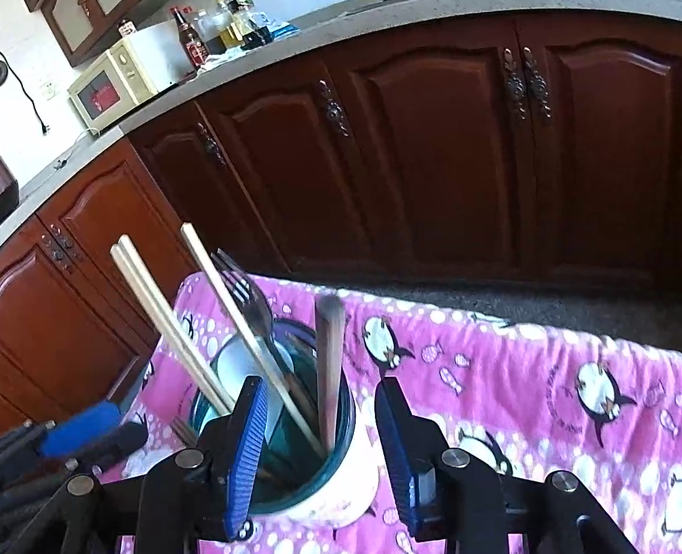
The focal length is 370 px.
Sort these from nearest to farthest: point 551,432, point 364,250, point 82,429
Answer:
point 82,429 → point 551,432 → point 364,250

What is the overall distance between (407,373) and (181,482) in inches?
10.37

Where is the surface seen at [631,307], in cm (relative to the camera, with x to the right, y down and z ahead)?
(80.5, 7.2, 78.7)

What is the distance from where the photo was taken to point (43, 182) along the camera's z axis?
0.84 metres

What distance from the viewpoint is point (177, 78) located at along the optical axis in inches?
47.44

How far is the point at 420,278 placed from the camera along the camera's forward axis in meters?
1.09

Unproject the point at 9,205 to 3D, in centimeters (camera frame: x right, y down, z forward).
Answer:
(-102.6, -24.5, 79.8)

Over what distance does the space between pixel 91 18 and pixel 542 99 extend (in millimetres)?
1644

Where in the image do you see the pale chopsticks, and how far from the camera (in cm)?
(167, 325), 22.2 cm

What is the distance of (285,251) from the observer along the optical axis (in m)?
1.23

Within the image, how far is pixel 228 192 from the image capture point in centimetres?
111.2

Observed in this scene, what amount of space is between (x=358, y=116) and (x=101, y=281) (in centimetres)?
93.7

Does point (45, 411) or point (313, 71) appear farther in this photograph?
point (45, 411)

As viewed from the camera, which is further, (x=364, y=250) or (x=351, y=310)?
(x=364, y=250)

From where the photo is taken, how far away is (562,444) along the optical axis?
22.6cm

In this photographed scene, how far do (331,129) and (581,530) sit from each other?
0.88 meters

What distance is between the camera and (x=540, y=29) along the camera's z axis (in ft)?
1.59

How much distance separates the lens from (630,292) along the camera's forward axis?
783 millimetres
